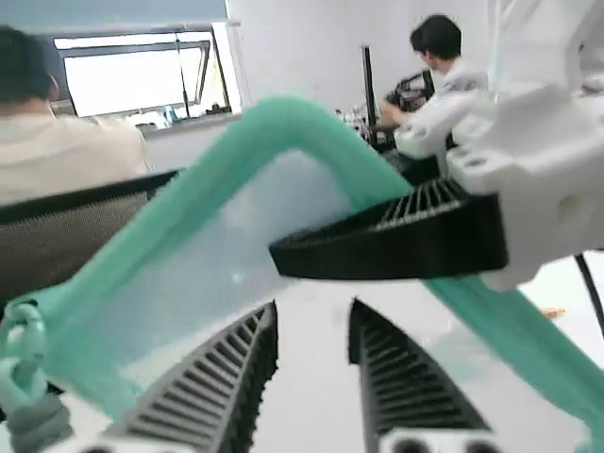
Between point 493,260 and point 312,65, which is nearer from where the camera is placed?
point 493,260

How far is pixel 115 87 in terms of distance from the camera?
2156 mm

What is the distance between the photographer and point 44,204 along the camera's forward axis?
2.325ft

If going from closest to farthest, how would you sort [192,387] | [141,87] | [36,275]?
[192,387] < [36,275] < [141,87]

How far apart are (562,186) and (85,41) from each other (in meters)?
2.399

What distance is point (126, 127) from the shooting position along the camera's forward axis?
3.177 ft

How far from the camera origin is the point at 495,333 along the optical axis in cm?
14.1

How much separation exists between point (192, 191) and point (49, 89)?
3.144ft

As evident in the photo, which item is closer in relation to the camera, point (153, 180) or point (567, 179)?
point (567, 179)

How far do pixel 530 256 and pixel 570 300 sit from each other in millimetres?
520

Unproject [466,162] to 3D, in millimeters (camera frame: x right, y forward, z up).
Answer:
(46, 120, 18)

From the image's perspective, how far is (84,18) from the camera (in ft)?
6.624

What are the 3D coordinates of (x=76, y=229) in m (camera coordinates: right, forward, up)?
(-0.402, 0.761, -0.003)

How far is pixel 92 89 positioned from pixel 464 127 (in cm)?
233.9

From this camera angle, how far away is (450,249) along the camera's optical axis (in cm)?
11.6

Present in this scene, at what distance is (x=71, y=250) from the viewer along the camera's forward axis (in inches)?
30.37

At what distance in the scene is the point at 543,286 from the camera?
23.32 inches

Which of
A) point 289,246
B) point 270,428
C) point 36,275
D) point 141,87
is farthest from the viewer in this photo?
point 141,87

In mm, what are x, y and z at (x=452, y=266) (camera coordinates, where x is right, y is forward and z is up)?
(41, 118, -11)

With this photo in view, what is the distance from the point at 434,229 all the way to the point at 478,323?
0.153ft

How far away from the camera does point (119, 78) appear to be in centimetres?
215.5

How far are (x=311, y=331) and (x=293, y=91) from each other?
2404mm

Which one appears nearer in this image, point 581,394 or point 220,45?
point 581,394
